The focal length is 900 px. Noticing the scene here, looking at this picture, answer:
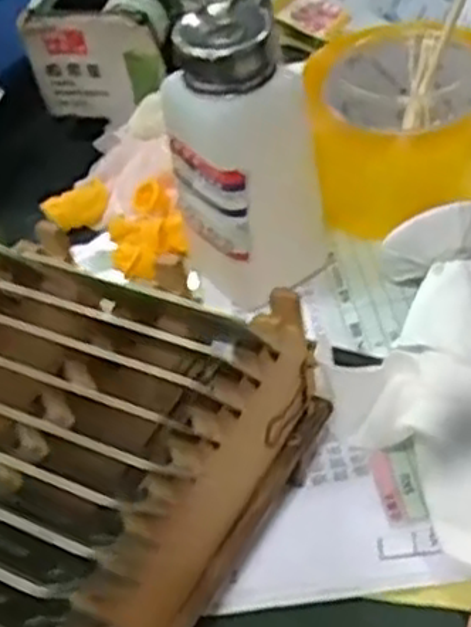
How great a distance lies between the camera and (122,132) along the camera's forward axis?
52.1 centimetres

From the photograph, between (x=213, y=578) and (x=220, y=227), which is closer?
(x=213, y=578)

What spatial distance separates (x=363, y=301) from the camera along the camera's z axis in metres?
0.42

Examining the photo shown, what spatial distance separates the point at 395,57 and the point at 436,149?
6.4 centimetres

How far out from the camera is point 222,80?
365 millimetres

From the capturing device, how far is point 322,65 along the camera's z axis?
0.42m

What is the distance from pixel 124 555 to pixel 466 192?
0.26 metres

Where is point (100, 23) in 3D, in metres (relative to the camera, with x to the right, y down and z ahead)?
(-0.070, -0.151, 0.493)

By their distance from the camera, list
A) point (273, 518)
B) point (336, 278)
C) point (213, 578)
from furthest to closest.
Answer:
point (336, 278)
point (273, 518)
point (213, 578)

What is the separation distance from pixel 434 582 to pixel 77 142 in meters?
0.34

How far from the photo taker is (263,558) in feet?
1.09

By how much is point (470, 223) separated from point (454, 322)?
45mm

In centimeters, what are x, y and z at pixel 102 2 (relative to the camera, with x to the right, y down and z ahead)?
(-7.2, -16.8, 51.2)

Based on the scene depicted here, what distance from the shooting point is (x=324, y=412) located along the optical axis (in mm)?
353

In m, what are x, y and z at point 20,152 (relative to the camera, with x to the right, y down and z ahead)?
(-0.122, -0.091, 0.532)

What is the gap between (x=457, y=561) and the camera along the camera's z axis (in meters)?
0.31

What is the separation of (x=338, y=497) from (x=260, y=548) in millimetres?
37

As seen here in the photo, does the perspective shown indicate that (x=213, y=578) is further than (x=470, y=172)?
No

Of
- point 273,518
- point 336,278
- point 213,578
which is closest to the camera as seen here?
point 213,578

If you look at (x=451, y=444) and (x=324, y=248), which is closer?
(x=451, y=444)

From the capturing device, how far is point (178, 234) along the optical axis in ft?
1.48

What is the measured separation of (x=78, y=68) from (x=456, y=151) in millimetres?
212

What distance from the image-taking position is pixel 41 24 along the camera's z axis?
50.4 centimetres
